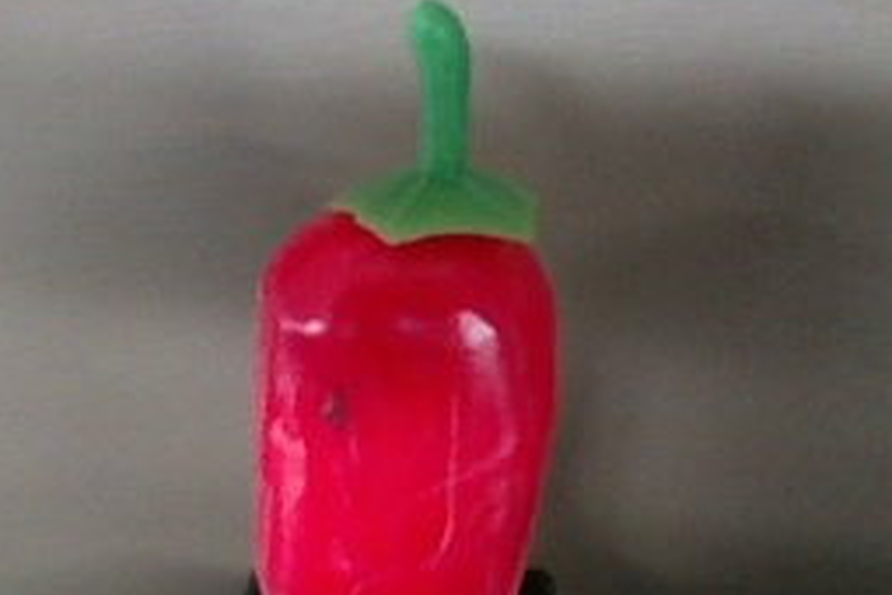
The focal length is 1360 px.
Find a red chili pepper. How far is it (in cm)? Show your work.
Position in the image: (407, 341)
Edges: (260, 481), (540, 481)
Size in the image = 540 - 260 = 280 px
Actual size ≈ 2.5 cm
Distance from the camera = focal length * actual size / size in the image = 1360 * 2.5 / 280 = 12.1 cm
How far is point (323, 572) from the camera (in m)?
0.121
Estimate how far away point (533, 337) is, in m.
0.121
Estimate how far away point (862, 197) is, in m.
0.160
